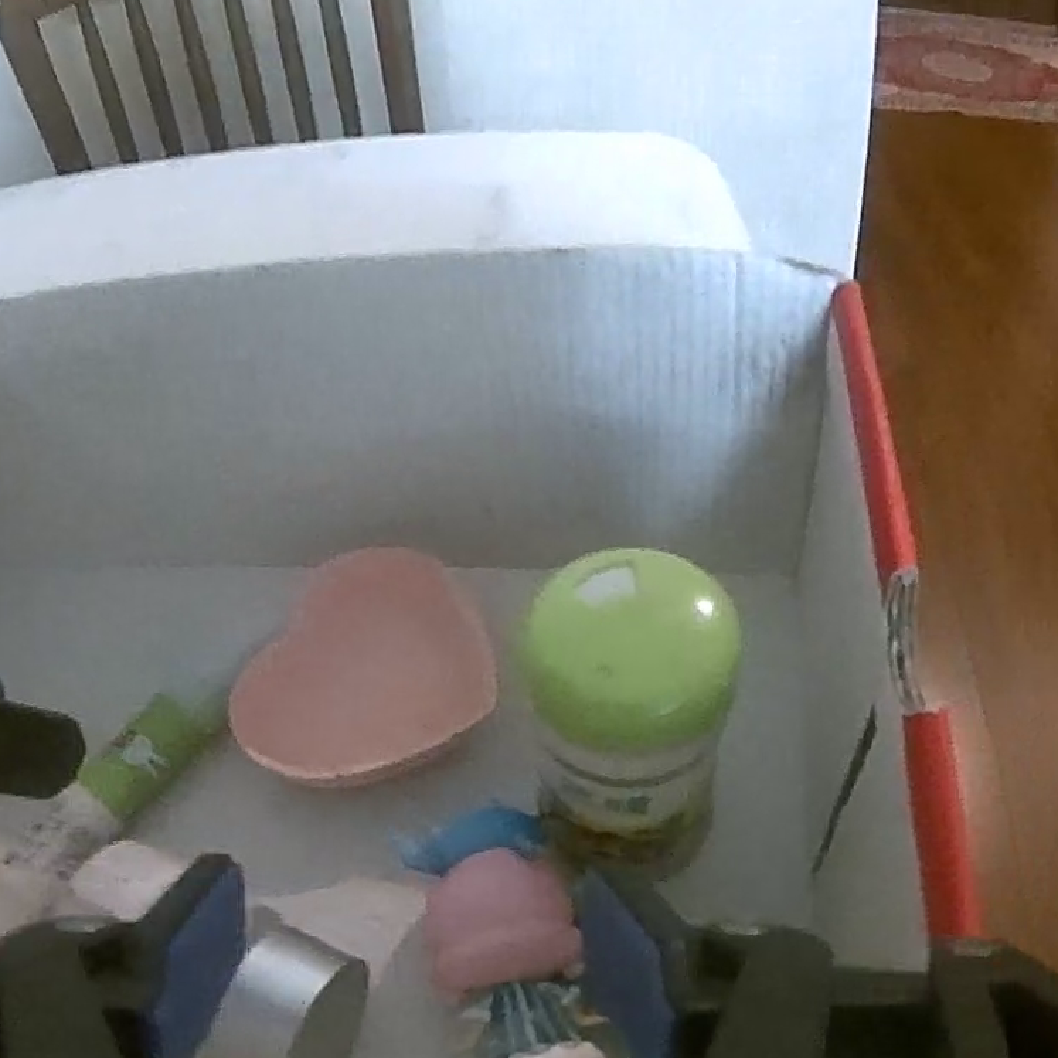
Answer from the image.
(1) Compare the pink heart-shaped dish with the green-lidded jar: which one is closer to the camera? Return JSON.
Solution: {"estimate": "green-lidded jar"}
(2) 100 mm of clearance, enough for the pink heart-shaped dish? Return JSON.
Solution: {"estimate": true}
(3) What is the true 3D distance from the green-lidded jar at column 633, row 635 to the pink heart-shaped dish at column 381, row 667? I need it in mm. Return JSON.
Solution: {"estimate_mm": 96}
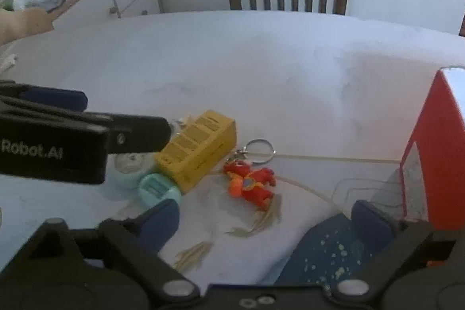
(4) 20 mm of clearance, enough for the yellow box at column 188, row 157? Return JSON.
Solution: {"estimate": false}
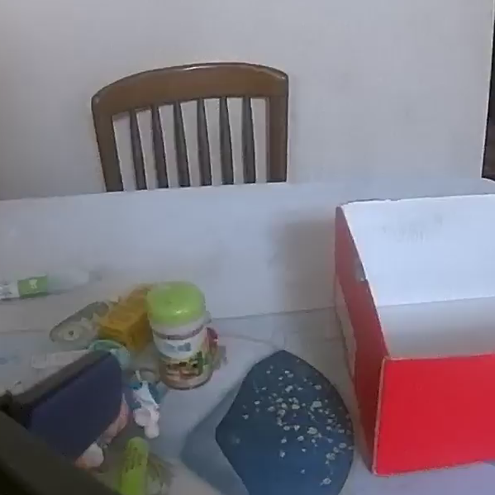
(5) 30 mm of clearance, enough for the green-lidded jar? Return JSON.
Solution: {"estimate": false}
